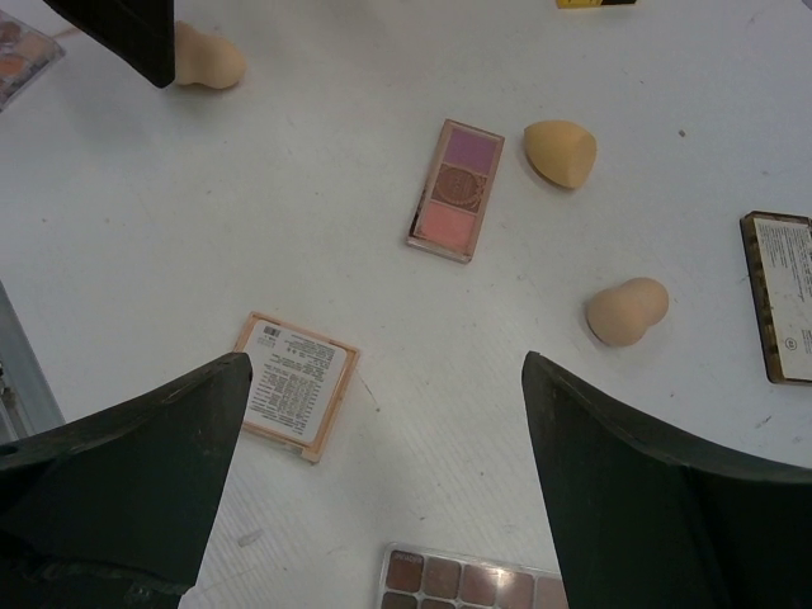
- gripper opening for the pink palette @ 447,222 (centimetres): 4.5
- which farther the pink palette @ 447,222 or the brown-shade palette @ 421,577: pink palette
